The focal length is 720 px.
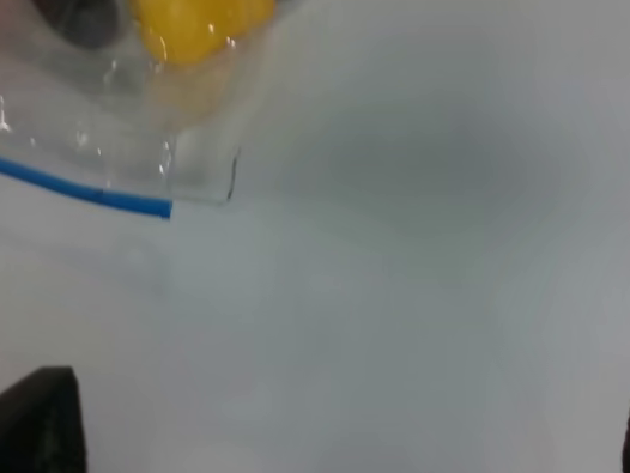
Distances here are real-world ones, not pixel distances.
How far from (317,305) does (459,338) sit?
0.257 feet

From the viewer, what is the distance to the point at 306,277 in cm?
40.8

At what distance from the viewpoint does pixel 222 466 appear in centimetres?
36.5

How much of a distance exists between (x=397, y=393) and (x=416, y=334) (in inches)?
1.33

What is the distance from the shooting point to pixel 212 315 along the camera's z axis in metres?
0.40

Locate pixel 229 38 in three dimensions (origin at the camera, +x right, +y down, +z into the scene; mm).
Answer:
(-55, -128, 468)

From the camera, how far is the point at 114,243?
1.437 ft

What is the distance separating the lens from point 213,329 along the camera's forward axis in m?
0.40

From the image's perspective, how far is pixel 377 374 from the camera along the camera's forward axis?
0.38 m

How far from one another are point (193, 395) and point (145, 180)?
0.14 meters

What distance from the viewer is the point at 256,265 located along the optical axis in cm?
41.5

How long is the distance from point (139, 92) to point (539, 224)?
10.64 inches

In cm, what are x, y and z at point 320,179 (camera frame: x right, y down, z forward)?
(0.3, -3.5, 43.5)

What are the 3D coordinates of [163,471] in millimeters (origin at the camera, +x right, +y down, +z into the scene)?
(-76, 118, 368)

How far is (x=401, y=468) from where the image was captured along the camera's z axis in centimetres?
35.8

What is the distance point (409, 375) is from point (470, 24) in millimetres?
239

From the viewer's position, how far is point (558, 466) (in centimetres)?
35.4

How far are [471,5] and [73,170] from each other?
0.920ft
